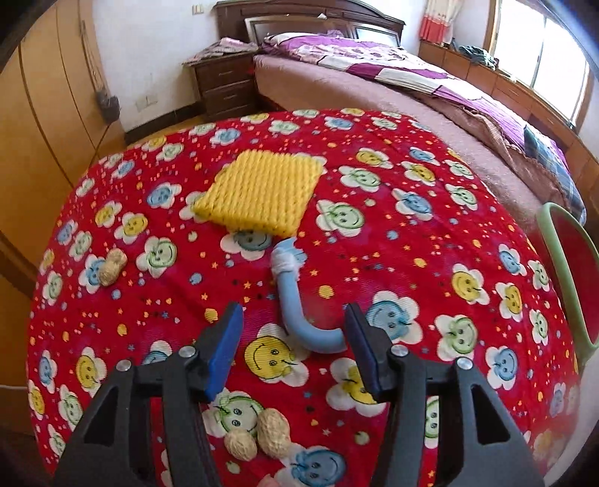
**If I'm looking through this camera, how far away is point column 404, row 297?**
~13.6 cm

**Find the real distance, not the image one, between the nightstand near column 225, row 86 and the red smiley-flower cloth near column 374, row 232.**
~160.2 cm

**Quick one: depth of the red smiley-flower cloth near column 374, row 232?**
~16.6 cm

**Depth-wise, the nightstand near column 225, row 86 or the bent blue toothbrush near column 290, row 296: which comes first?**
The bent blue toothbrush

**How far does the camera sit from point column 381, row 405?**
~9.8 cm

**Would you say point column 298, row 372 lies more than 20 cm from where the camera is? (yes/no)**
No

